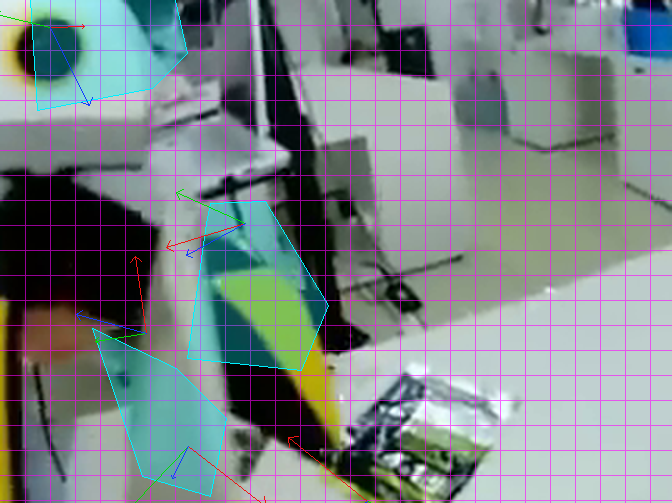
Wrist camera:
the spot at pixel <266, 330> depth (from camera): 105mm
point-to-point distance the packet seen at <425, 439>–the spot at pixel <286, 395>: 332mm
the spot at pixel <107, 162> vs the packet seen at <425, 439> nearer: the spot at pixel <107, 162>
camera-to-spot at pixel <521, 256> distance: 2141mm
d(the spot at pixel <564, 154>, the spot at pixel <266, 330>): 3596mm
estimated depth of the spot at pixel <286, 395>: 101mm
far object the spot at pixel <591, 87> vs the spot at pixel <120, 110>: the spot at pixel <591, 87>
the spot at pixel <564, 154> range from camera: 3257mm
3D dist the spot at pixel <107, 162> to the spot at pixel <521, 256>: 2172mm
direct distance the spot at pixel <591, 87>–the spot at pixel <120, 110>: 3770mm
